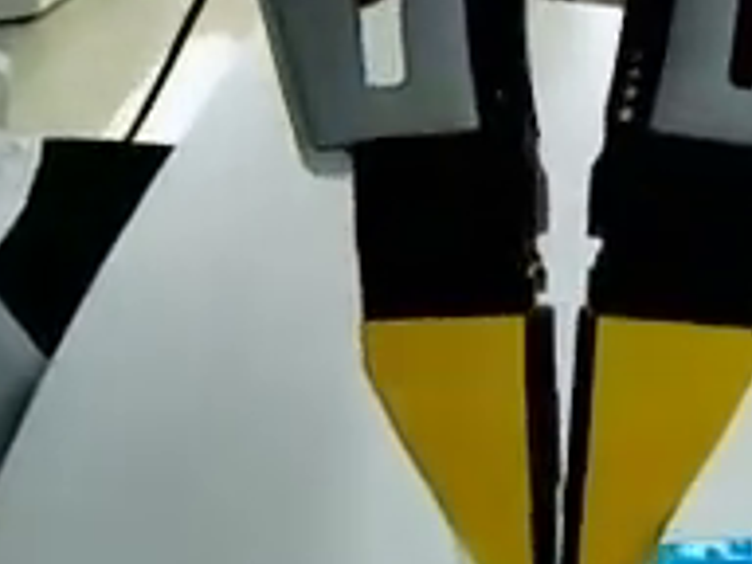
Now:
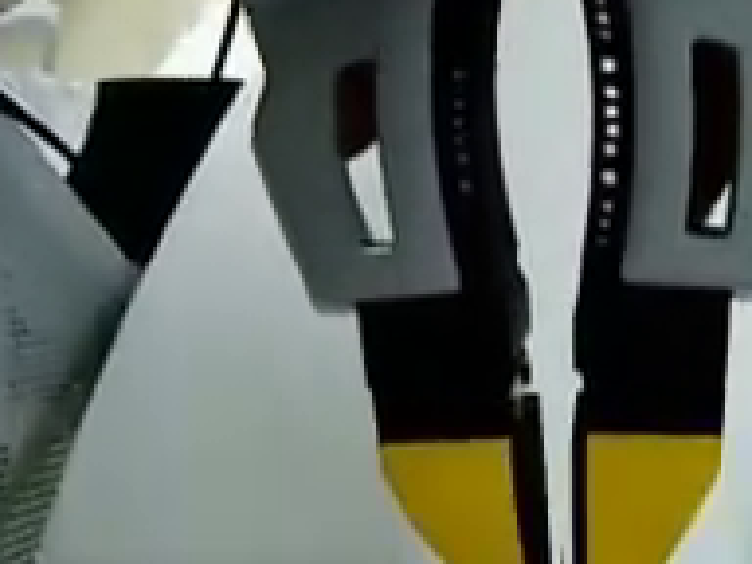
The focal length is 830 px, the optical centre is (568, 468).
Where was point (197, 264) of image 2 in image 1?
[95, 358]
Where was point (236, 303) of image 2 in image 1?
[125, 398]
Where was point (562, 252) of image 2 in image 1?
hidden
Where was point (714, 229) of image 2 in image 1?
moved
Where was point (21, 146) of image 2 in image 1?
out of view
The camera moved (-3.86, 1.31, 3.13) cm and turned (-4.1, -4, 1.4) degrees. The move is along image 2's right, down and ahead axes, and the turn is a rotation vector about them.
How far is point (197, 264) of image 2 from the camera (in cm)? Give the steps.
In image 1: (95, 358)
Lens distortion: too large to triangulate
Depth ≈ 28.1 cm
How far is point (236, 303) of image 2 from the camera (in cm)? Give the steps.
In image 1: (125, 398)
Lens distortion: too large to triangulate
Depth ≈ 27.0 cm
